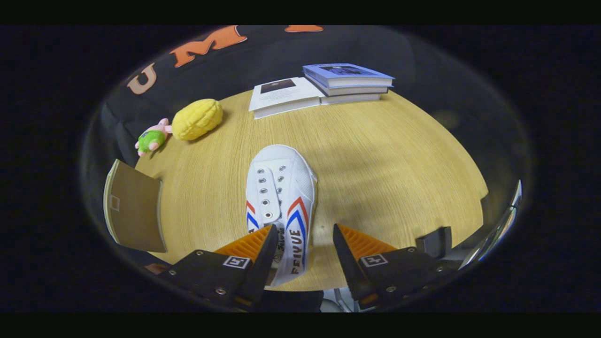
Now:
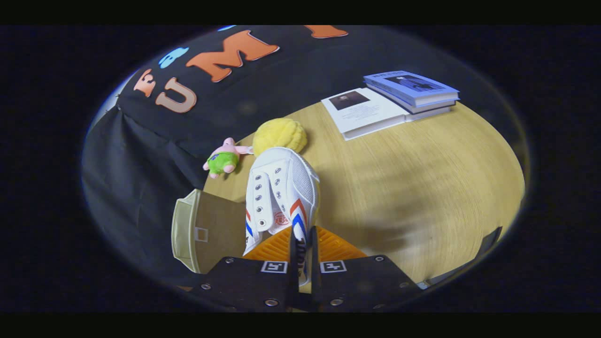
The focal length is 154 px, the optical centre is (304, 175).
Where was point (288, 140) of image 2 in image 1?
[199, 116]
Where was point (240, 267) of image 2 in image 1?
on the gripper
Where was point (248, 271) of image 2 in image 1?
on the gripper
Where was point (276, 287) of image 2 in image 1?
on the gripper
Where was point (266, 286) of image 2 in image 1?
on the gripper
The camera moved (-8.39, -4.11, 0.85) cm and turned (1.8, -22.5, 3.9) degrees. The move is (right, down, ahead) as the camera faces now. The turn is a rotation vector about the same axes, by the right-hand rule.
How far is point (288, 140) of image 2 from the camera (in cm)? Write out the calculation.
Match in image 1: (199, 116)
Lens distortion: too large to triangulate
Depth ≈ 34.9 cm
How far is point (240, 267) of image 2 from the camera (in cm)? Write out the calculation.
Match in image 1: it moves with the camera, so can't triangulate
Depth ≈ 6.2 cm
